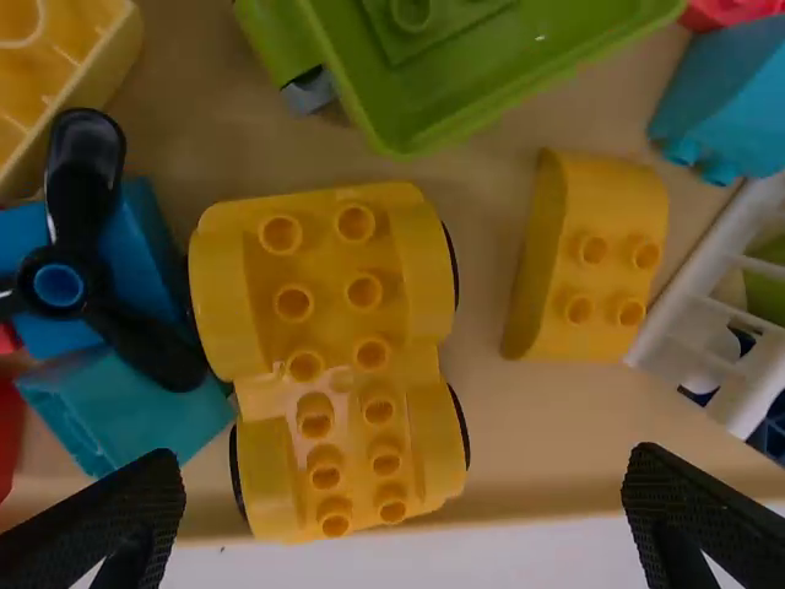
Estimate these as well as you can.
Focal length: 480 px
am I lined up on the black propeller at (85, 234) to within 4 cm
No
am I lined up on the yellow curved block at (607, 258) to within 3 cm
No
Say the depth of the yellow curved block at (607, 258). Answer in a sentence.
Looking through the camera, the yellow curved block at (607, 258) is about 12.8 cm away.
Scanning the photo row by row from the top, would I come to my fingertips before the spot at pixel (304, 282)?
No.
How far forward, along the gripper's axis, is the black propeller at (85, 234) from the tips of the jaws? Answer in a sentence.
Along where the gripper points, the separation between its tips and the black propeller at (85, 234) is 2.2 cm.
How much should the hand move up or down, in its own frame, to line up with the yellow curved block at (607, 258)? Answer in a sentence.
The gripper's vertical error to the yellow curved block at (607, 258), expressed in its own frame, is 2.6 cm up.
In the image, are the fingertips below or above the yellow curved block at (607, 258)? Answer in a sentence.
In the image, the fingertips are below the yellow curved block at (607, 258).
